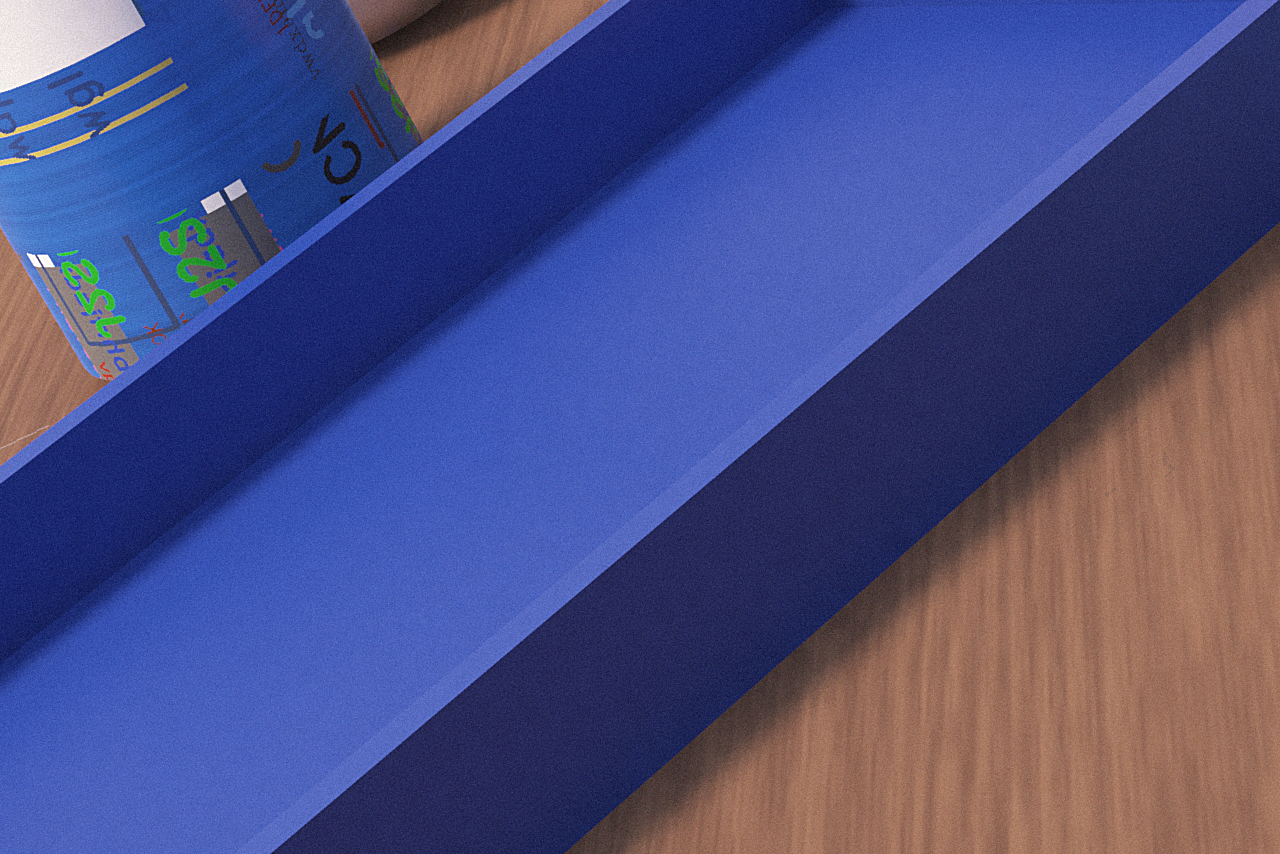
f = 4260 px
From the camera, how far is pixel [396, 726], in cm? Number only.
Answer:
57
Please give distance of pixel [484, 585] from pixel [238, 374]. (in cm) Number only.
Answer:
10
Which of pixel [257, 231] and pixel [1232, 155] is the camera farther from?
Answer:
pixel [257, 231]
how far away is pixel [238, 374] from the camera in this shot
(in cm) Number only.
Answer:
75
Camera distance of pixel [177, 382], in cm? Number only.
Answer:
74
